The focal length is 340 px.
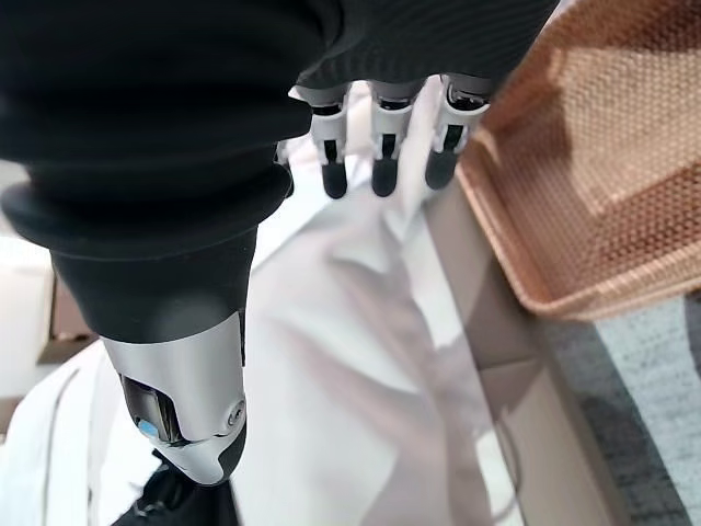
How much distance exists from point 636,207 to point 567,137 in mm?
117

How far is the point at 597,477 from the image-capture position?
326 millimetres

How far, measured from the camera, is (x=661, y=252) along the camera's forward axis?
372 millimetres

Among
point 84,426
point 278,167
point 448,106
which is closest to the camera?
point 278,167

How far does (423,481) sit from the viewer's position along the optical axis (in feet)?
0.97

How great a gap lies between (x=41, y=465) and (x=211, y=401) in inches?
41.99

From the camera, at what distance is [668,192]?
371mm

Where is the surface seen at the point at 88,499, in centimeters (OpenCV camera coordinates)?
(-37.5, 33.0, 52.1)

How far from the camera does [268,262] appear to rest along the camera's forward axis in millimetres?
352

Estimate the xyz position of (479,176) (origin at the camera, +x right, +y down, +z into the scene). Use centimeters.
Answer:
(18.4, -13.4, 43.9)

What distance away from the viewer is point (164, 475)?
0.31 meters

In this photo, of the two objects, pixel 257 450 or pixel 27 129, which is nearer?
pixel 27 129

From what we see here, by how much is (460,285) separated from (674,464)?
35.5 cm

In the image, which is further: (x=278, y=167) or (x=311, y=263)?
(x=311, y=263)

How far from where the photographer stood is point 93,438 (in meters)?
0.55

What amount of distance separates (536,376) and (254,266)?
12.12 inches

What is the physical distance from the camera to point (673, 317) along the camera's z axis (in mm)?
438

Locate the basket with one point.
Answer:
[613, 187]
